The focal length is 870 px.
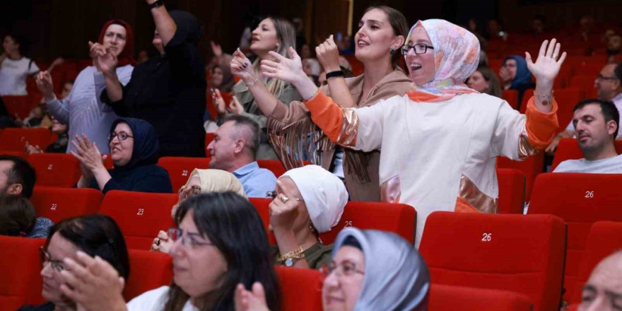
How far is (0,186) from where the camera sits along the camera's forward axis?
3.70m

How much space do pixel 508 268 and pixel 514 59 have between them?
15.9ft

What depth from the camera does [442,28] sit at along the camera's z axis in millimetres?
2877

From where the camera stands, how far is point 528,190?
4.66 m

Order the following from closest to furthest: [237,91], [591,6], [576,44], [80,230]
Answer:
1. [80,230]
2. [237,91]
3. [576,44]
4. [591,6]

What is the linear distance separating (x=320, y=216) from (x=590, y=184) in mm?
1142

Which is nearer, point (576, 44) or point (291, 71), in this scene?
point (291, 71)

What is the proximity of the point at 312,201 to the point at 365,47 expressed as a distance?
2.88ft

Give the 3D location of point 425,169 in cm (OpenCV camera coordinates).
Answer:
(37, 4, 284)

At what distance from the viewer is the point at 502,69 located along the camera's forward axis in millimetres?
7180

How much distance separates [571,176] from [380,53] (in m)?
0.85

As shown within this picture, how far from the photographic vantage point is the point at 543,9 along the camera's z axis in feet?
43.2

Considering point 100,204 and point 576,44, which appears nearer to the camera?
point 100,204

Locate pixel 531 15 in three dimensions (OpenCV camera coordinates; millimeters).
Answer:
(3337, -2116, 13242)

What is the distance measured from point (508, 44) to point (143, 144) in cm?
815

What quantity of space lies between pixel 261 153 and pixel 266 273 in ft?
8.62

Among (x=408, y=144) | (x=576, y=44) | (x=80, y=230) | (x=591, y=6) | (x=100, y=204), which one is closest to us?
(x=80, y=230)

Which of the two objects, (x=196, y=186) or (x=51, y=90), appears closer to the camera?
(x=196, y=186)

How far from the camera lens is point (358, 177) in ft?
10.5

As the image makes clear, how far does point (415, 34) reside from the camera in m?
2.92

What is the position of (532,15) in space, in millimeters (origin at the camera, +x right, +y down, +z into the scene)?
(3353, -2112, 13219)

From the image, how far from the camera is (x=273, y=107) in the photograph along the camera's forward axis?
3.23m

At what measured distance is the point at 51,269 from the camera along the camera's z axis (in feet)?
7.88
